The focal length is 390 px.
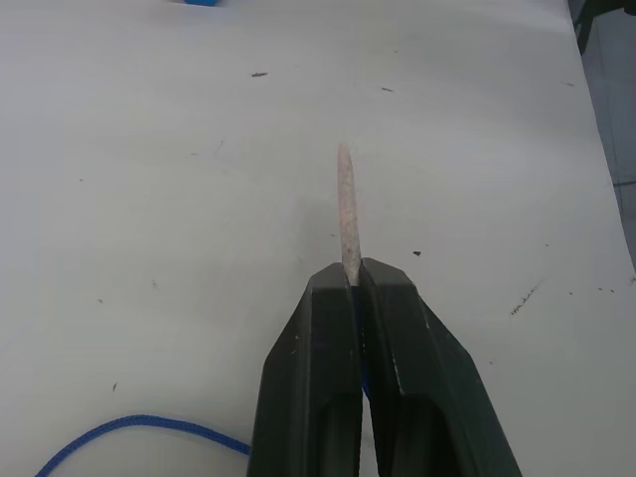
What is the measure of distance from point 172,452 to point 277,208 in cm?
8.8

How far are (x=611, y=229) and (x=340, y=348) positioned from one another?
14.6cm

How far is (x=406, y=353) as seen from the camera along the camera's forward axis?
0.205 feet

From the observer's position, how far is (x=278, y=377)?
64 mm

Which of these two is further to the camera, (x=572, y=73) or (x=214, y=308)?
(x=572, y=73)

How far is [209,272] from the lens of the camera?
5.45 inches

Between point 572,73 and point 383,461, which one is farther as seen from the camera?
point 572,73

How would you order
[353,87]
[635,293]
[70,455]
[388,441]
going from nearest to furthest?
[388,441], [70,455], [635,293], [353,87]

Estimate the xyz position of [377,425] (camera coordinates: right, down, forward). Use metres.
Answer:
(0.010, 0.032, 0.066)

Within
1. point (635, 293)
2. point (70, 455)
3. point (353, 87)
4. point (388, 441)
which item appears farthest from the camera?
point (353, 87)

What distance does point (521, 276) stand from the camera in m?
0.142

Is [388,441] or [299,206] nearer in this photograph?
[388,441]

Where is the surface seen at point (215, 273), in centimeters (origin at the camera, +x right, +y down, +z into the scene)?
(-3.7, 1.3, 13.8)

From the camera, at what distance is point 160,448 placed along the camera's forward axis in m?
0.110

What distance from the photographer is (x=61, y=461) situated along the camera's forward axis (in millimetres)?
107

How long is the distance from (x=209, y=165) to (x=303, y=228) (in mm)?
51

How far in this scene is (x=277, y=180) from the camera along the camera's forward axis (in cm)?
16.0

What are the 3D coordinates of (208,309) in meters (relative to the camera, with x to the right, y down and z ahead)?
(-0.037, 0.024, 0.131)

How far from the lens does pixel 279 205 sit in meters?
0.154

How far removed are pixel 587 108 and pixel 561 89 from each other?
0.054 ft

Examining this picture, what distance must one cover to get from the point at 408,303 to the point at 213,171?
0.116 m

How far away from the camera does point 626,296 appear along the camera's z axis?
13.7cm

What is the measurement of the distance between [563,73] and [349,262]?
0.188m
